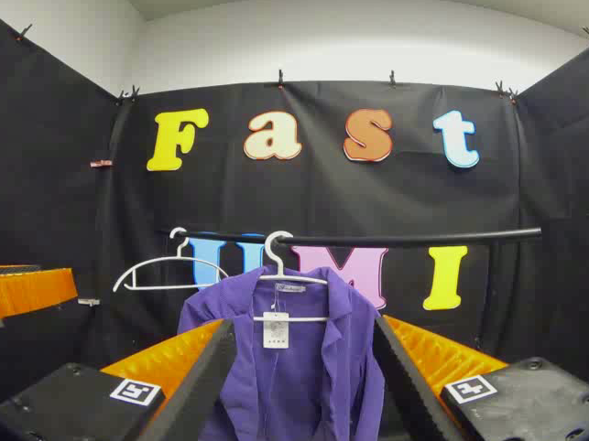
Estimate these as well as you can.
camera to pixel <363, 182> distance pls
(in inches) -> 41.0 inches
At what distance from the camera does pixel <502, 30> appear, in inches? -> 55.4 inches
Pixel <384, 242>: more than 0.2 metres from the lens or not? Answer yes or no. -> yes
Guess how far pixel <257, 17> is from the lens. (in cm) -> 160.9 centimetres
